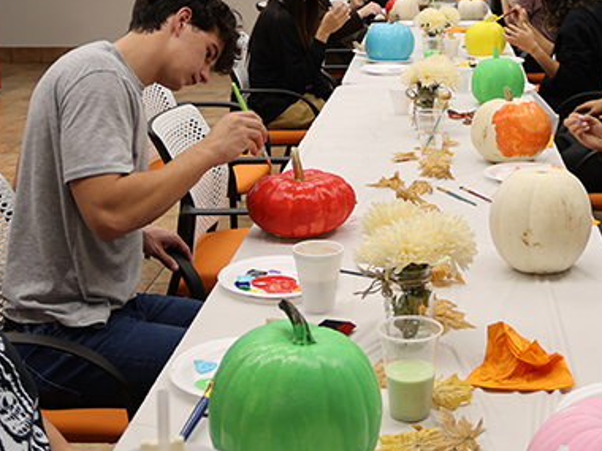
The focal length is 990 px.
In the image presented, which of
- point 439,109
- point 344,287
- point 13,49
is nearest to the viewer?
point 344,287

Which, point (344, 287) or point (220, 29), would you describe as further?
point (220, 29)

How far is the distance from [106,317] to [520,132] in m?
1.28

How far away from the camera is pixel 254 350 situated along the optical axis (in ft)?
4.11

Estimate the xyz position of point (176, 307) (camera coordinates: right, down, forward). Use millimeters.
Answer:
(-289, 193, 2398)

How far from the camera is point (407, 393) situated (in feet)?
4.64

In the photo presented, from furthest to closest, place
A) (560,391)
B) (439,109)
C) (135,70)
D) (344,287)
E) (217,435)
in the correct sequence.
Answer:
(439,109) > (135,70) > (344,287) > (560,391) > (217,435)

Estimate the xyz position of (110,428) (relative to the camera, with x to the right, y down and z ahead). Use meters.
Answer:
(-0.38, 0.41, 2.08)

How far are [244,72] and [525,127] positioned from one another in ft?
7.74

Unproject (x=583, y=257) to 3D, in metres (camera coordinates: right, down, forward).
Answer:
(0.62, 0.07, 2.13)

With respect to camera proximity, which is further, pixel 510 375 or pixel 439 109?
pixel 439 109

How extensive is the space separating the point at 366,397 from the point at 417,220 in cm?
43

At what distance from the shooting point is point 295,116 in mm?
4730

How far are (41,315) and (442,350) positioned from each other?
0.94 m

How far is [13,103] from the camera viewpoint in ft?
27.9

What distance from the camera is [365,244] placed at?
1.62 metres

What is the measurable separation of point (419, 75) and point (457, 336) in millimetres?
1608

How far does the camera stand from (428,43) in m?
4.84

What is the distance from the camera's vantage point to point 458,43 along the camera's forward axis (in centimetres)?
508

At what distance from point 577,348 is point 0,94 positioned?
26.5 feet

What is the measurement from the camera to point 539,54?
4.58 metres

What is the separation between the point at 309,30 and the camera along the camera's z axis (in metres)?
4.99

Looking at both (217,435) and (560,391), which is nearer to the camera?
(217,435)
